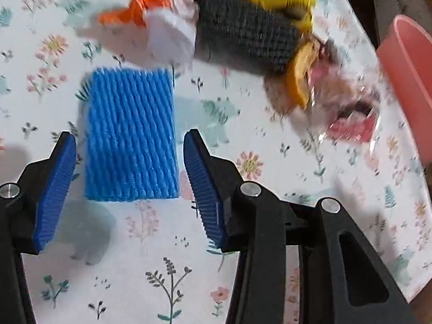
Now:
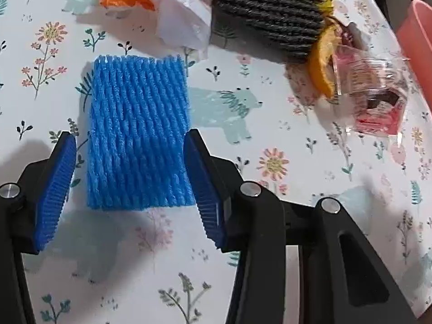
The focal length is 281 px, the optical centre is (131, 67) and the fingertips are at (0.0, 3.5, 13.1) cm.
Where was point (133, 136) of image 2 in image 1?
[125, 137]
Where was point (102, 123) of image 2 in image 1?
[98, 125]
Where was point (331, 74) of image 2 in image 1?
[305, 86]
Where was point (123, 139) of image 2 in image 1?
[117, 140]
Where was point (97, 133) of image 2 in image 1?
[94, 135]
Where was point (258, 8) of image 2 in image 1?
[239, 27]
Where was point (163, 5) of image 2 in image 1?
[153, 24]
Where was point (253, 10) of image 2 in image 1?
[234, 29]
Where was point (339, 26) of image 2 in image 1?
[317, 42]
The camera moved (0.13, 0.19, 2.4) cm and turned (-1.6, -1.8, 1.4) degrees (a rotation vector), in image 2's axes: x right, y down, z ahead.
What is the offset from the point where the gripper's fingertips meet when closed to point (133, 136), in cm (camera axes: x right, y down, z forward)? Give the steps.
Match in image 1: (125, 137)
Lens distortion: small
Without the rotation = (125, 137) rotated by (1.6, 1.8, -1.4) degrees = (135, 129)
Parallax in y = 129 - 136 = -7 px, too small to triangulate
Estimated depth ~ 14.2 cm
Right of the camera = (x - centre x) * depth / focal length = (133 - 131) * 14.2 / 281 = 0.1 cm
Down from the camera = (y - centre y) * depth / focal length = (136 - 67) * 14.2 / 281 = 3.5 cm
From the fingertips = (right, down, depth) - fingertips = (0.1, 3.5, 14.2) - (0.0, 3.5, 13.1) = (0.1, 0.0, 1.1) cm
Would closing now pinch that exact spot? maybe
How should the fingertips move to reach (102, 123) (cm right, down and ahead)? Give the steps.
Match in image 1: (98, 125)
Lens distortion: small
Without the rotation = (98, 125) rotated by (1.6, 1.8, -1.4) degrees = (108, 117)
Parallax in x = 108 - 102 = 6 px, too small to triangulate
Estimated depth ~ 14.6 cm
Right of the camera = (x - centre x) * depth / focal length = (102 - 131) * 14.6 / 281 = -1.5 cm
Down from the camera = (y - centre y) * depth / focal length = (123 - 67) * 14.6 / 281 = 2.9 cm
From the fingertips = (right, down, depth) - fingertips = (-1.5, 2.9, 14.6) - (0.0, 3.5, 13.1) = (-1.5, -0.6, 1.5) cm
Would closing now pinch that exact spot? no
